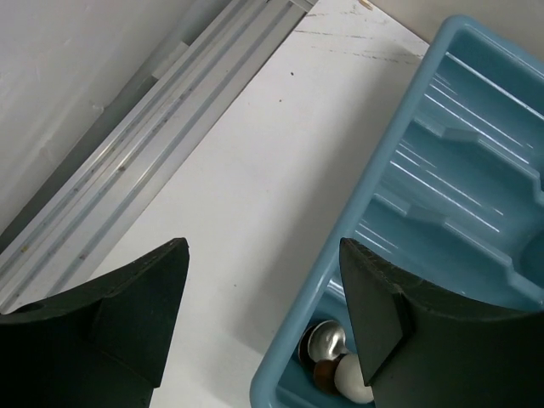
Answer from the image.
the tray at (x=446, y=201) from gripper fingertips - 37.6 centimeters
